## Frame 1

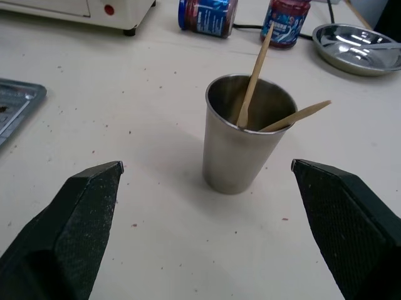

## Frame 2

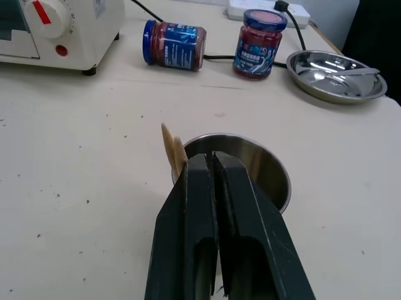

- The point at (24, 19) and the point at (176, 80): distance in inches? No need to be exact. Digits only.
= 8
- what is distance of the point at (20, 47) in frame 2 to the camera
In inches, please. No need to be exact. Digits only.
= 12
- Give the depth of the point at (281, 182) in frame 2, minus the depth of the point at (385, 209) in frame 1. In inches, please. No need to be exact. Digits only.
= 4
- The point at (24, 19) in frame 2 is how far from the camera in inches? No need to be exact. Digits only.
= 11
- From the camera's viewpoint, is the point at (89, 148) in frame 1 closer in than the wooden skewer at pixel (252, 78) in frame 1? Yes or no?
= No
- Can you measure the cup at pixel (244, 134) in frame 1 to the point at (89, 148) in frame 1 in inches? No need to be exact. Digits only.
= 6
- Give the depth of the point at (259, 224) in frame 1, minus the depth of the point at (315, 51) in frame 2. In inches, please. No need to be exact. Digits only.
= -9
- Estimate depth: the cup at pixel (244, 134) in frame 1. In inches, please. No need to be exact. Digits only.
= 6
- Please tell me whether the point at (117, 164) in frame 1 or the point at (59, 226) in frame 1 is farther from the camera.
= point at (117, 164) in frame 1
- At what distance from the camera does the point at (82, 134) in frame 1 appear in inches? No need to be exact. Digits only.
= 10
